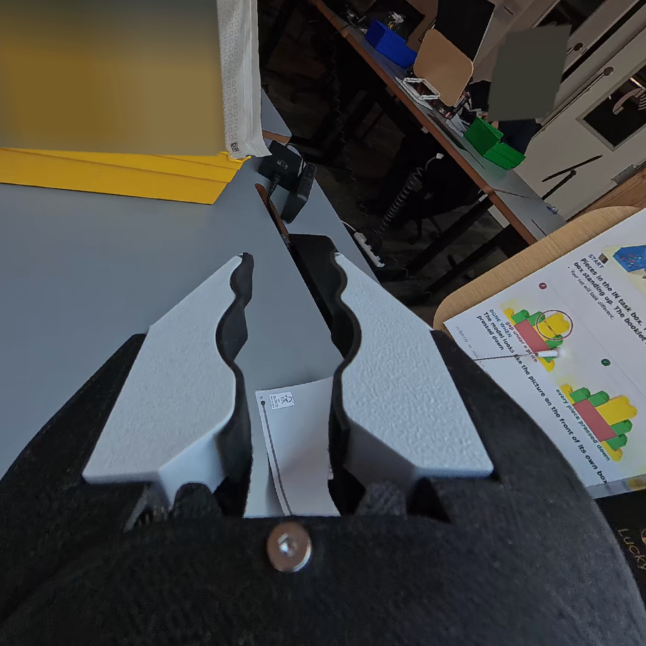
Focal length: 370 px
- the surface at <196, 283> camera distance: 443 mm
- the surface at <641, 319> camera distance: 360 mm
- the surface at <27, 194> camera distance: 369 mm
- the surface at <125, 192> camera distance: 439 mm
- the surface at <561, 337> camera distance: 387 mm
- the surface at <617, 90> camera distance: 3485 mm
